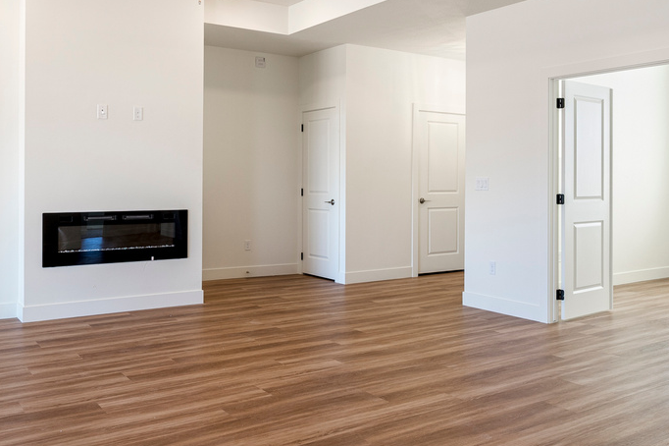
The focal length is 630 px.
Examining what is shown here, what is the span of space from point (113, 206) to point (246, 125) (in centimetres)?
237

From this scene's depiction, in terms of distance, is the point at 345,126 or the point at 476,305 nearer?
the point at 476,305

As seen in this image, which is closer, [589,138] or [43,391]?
[43,391]

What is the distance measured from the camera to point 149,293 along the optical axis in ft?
18.4

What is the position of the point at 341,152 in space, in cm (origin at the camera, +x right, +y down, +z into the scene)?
(9, -79, 702)

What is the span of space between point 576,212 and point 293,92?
392 centimetres

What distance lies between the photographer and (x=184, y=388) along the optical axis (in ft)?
11.4

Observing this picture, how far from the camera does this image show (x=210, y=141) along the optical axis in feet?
23.6

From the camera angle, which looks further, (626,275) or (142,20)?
(626,275)

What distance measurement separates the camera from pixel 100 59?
5.29 metres

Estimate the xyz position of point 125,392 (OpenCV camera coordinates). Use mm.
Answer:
(-1109, 895, 3420)

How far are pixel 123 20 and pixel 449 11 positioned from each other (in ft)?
9.31

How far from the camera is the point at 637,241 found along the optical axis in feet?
23.3

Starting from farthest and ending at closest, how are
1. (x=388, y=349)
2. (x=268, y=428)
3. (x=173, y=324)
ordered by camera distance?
(x=173, y=324), (x=388, y=349), (x=268, y=428)

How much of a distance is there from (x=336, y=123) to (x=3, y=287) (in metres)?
3.68

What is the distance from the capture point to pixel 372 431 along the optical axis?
2.84 metres

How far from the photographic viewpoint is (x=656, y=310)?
552 cm

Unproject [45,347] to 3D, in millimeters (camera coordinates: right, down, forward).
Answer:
(-1942, 832, 4345)

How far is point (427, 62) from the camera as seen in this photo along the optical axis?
7516mm

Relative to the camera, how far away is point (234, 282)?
7.12 metres

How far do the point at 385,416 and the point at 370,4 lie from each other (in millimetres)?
3649

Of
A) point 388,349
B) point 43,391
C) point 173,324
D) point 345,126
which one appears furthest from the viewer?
point 345,126

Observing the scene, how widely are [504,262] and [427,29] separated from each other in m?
2.47
